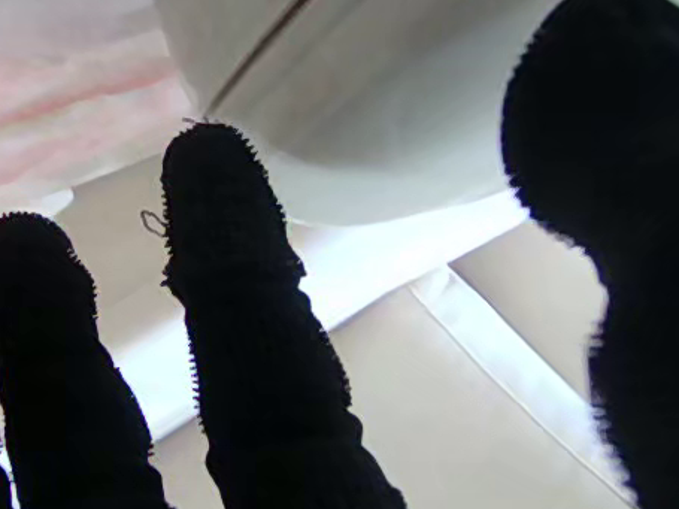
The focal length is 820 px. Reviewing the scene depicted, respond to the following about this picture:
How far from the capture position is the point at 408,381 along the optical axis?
0.54 m

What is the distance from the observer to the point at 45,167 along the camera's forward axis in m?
0.41

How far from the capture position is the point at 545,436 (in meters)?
0.56

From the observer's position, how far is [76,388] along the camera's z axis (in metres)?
0.11

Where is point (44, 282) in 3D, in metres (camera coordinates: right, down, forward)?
(-0.043, 0.004, 0.113)

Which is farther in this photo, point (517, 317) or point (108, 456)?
point (517, 317)

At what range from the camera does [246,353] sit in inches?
4.39

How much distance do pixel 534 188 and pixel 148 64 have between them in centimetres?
28.9

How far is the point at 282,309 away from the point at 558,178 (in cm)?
4.6

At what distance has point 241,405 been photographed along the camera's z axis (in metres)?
0.11

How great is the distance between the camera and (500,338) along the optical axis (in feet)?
1.88

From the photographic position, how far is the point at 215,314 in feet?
0.38

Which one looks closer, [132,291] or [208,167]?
[208,167]

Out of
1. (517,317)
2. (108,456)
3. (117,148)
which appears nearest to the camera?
(108,456)

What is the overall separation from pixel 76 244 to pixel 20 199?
0.171ft

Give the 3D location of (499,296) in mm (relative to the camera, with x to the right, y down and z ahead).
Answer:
(98, 27, 586)

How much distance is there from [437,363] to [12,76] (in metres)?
0.35

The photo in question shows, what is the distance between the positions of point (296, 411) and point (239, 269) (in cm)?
2.1

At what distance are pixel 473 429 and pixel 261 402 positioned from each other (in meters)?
0.45

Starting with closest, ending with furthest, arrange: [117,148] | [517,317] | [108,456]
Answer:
[108,456] < [117,148] < [517,317]

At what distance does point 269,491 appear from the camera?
0.10 meters

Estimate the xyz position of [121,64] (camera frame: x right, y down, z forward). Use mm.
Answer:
(-90, -79, 329)
